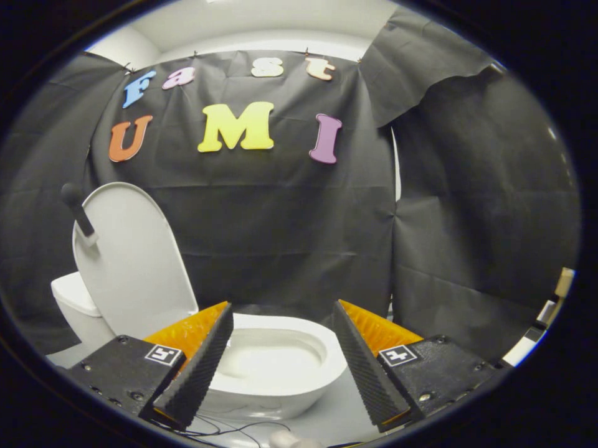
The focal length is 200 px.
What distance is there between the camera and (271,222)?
971mm

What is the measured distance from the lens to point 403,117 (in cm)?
73.8

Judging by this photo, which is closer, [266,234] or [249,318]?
[249,318]

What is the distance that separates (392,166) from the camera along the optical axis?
2.898 ft

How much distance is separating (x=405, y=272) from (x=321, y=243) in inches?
18.26

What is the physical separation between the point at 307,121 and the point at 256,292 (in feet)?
3.579

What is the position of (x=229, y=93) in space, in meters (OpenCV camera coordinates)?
(-0.369, -0.835, 0.828)

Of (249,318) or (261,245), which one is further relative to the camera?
(261,245)

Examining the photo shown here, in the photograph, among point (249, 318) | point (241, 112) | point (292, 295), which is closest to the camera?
point (249, 318)

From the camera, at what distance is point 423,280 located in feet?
2.329

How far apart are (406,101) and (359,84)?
394 mm

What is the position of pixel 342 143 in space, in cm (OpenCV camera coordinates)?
(23.4, -48.2, 95.4)

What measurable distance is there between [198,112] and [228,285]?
1113mm

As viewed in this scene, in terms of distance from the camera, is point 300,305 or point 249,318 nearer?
point 249,318

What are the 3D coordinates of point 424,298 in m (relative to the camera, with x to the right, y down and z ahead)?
(0.547, 0.362, 0.680)

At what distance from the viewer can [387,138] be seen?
0.878 m

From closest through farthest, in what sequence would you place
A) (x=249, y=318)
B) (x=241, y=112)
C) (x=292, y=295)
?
(x=249, y=318), (x=241, y=112), (x=292, y=295)

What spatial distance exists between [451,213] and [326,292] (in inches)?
30.43

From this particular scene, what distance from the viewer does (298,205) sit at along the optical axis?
3.205 ft

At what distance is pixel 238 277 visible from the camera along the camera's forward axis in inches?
39.35

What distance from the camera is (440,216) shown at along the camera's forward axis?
2.149 feet

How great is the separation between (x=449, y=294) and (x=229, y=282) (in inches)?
41.42

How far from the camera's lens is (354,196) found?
988mm
